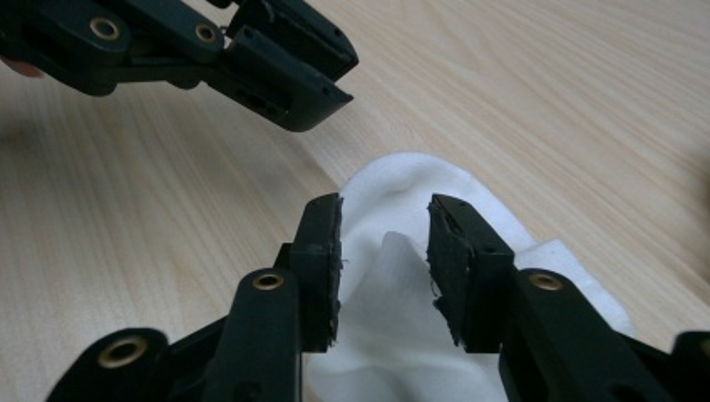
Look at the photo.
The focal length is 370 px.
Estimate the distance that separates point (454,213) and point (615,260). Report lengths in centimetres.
9.7 centimetres

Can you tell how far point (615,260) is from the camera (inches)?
5.4 inches

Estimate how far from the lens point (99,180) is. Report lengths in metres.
0.148 metres

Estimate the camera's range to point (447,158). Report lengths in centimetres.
16.1 centimetres

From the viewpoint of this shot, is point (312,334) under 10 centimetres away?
yes

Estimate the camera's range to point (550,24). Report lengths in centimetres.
21.7 centimetres

